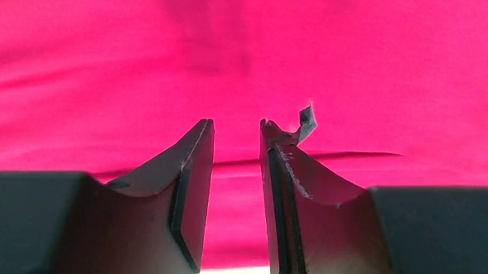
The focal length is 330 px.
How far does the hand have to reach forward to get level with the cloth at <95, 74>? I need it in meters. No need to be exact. Approx. 0.04 m.
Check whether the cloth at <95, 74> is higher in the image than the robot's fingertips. Yes.
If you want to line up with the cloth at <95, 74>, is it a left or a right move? Looks like left.
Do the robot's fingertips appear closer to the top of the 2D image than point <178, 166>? Yes.
